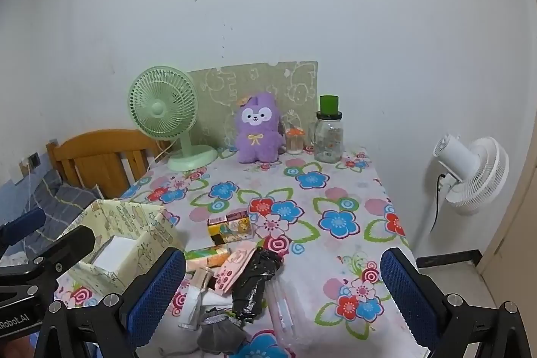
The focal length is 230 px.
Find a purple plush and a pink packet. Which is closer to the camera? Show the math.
Purple plush: pixel (256, 129), depth ≈ 66.2 cm
Pink packet: pixel (234, 266), depth ≈ 30.0 cm
Depths: 30.0 < 66.2
Closer to the camera: pink packet
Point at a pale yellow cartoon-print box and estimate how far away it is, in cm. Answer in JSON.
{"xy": [141, 222], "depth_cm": 35.9}
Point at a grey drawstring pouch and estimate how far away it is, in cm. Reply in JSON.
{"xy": [220, 335], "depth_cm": 22.5}
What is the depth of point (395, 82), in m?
0.66
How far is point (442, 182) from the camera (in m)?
0.65
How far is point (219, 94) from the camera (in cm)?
73.3
